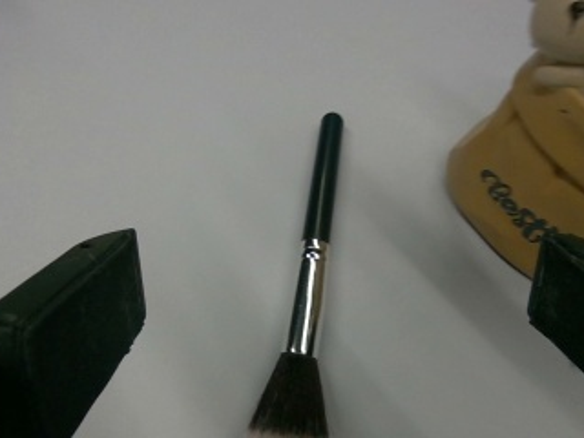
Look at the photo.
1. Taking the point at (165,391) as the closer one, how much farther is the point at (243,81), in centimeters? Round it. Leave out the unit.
8
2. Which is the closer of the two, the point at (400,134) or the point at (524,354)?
point at (524,354)
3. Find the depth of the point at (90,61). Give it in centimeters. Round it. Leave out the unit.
23
